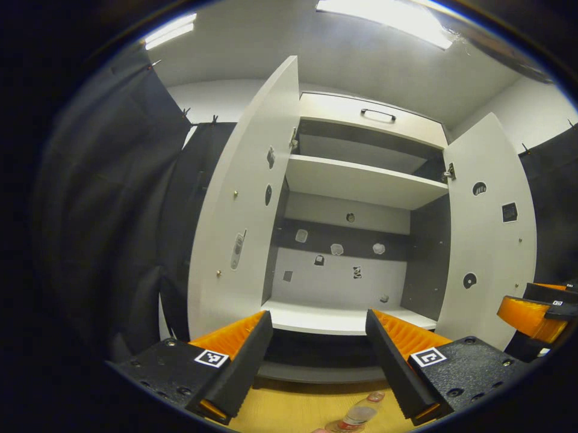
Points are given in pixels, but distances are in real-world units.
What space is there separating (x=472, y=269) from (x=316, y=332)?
0.399 m

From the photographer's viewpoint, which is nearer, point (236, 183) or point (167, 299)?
point (236, 183)

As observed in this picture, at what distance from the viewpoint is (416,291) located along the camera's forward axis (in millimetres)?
487

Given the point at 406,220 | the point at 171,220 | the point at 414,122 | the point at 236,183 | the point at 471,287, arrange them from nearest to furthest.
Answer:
the point at 236,183, the point at 471,287, the point at 414,122, the point at 406,220, the point at 171,220

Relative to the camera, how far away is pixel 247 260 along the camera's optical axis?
0.871 feet

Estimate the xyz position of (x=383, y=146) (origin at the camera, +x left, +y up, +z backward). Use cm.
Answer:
(-30.3, 26.8, -54.1)

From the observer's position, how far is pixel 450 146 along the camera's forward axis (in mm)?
388

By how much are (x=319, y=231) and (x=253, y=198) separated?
442 millimetres

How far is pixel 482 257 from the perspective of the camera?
24.0cm

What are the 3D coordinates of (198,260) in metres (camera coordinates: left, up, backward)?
(0.081, -0.042, -0.152)

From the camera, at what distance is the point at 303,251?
65.8 centimetres

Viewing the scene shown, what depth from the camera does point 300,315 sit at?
46.0 cm

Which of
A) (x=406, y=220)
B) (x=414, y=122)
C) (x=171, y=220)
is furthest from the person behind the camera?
(x=171, y=220)

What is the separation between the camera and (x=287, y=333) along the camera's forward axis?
1.877ft

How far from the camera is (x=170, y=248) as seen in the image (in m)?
0.761

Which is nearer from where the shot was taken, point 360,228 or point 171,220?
point 360,228

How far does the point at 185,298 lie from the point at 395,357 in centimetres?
93.0

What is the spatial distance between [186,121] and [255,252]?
1.149 meters

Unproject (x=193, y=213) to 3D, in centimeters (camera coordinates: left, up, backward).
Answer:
(46.8, 1.7, -85.8)

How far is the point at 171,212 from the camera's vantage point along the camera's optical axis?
0.810 meters

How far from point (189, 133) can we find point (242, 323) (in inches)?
50.72

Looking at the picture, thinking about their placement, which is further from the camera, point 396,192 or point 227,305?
point 396,192

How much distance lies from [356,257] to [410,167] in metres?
0.447
